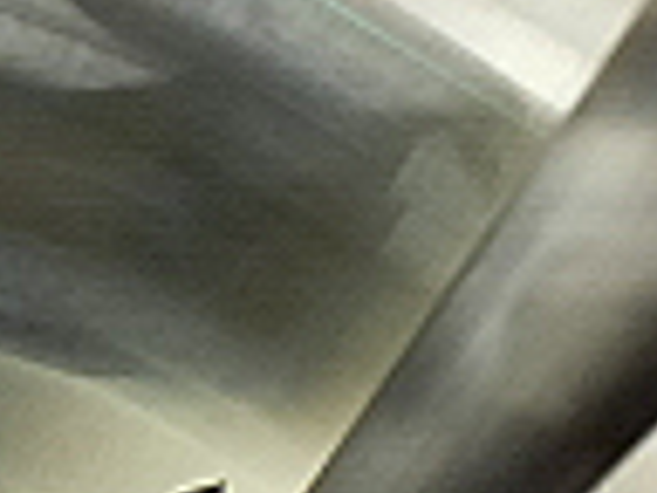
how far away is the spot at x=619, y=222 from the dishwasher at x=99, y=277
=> approx. 163 millimeters
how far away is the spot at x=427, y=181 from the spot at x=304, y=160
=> approx. 35 millimeters
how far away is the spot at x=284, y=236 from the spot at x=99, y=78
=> approx. 70 millimeters
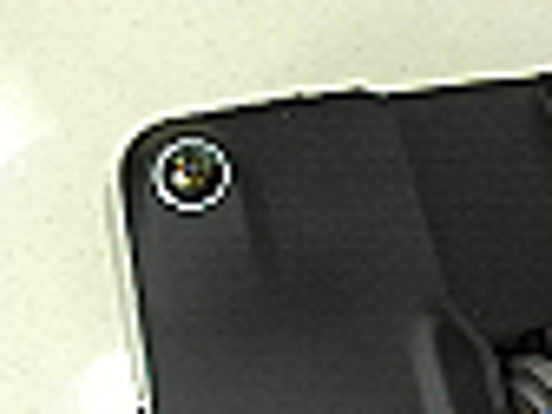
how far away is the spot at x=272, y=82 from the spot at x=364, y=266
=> approx. 412 millimeters
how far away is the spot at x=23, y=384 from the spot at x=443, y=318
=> approx. 485 millimeters
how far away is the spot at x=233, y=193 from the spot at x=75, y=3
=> approx. 462 millimeters
